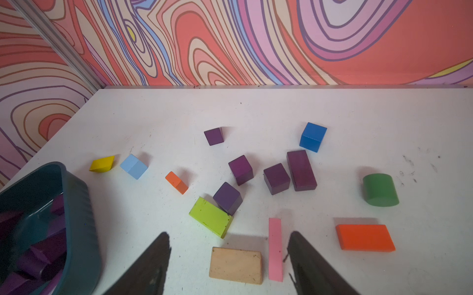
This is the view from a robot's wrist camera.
**Which is the more distant of the desk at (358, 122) and the lime block? Reply in plain English.**
The desk sits farther back.

**If you measured the lime block with a tape, what would you get along its longest side? Reply in plain English.**
That's around 6.0 centimeters.

**Of the two, the loose cuboid and the pink slab, which is closest to the camera? Reply in plain English.**
Should be the pink slab.

**Give the 3D distance separating the desk and the loose cuboid at (301, 170). Reply in plain English.**
It's about 15.2 centimeters.

